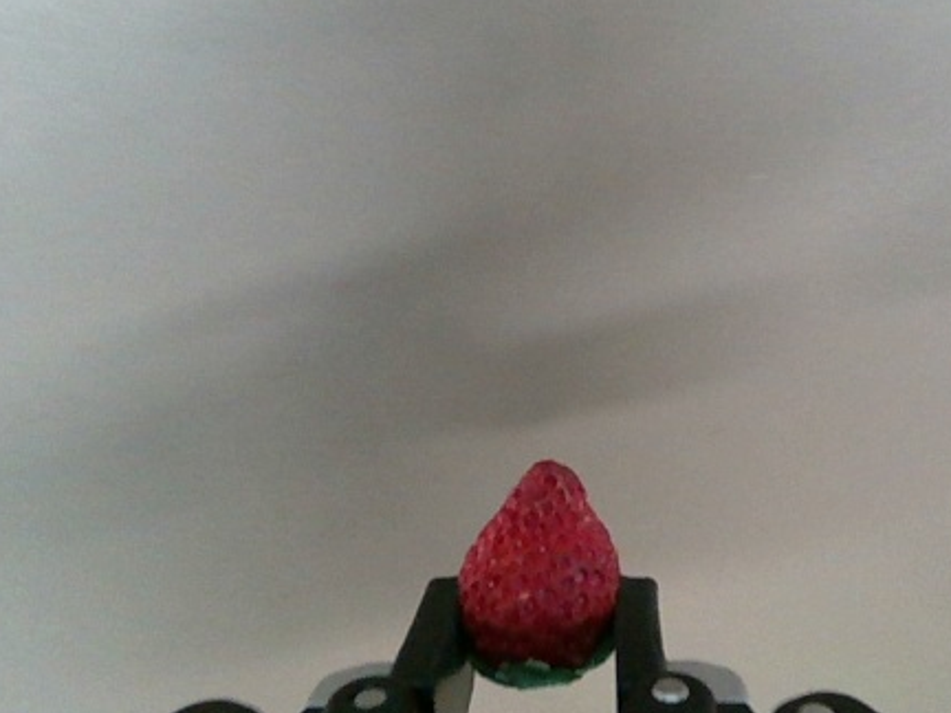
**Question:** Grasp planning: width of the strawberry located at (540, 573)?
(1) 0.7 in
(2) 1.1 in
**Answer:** (2) 1.1 in

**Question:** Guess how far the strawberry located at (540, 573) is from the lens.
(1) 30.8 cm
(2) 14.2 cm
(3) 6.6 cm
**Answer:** (2) 14.2 cm

